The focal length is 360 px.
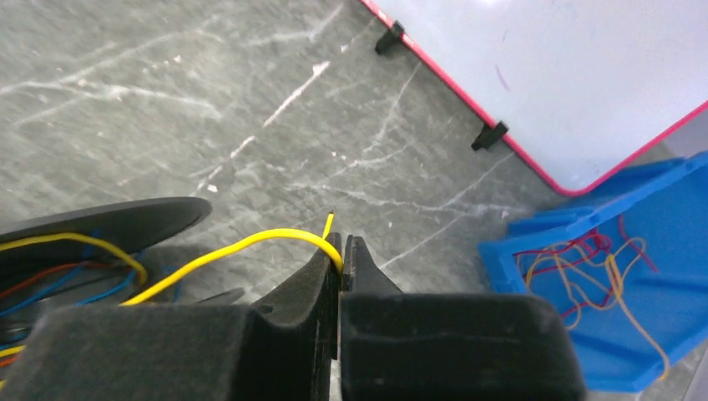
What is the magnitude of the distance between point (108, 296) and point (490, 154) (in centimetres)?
38.2

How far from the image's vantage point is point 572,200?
0.416 m

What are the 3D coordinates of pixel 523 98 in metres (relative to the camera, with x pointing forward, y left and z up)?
(0.372, -0.169, 0.104)

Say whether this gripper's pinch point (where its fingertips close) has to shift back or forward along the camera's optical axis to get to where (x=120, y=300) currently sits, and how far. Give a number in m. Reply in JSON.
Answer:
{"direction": "forward", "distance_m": 0.059}

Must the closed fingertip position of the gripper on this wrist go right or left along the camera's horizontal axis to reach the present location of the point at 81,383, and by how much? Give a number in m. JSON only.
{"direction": "left", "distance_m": 0.017}

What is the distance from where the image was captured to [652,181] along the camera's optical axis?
333 millimetres

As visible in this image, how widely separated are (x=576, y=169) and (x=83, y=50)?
1.619ft

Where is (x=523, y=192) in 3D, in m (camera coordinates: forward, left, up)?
(0.428, -0.194, 0.007)

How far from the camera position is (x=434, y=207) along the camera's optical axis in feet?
1.296

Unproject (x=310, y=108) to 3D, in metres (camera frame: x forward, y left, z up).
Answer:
(0.371, 0.052, 0.093)

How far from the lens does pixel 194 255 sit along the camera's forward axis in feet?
1.071

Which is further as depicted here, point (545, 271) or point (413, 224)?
point (545, 271)

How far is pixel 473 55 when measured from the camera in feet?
1.215

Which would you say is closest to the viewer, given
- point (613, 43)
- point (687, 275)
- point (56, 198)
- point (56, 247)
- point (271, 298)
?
point (271, 298)

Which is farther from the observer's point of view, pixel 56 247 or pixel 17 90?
pixel 17 90

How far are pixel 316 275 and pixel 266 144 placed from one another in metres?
0.280

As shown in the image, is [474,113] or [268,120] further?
[474,113]

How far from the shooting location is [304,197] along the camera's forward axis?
1.177 feet

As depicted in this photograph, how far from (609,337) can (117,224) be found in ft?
1.446

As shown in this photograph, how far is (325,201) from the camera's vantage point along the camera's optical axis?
0.364 metres

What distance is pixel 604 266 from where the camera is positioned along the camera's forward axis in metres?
0.433

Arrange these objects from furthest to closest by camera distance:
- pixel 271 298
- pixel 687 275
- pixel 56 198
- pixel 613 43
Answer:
pixel 687 275 → pixel 613 43 → pixel 56 198 → pixel 271 298

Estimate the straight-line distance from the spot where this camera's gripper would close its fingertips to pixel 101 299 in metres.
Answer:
0.153

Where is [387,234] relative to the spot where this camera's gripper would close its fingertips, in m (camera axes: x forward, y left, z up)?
(0.228, -0.034, -0.018)

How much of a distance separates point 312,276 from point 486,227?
1.150 ft

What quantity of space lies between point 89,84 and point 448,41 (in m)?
0.342

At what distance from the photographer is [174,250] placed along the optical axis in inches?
12.67
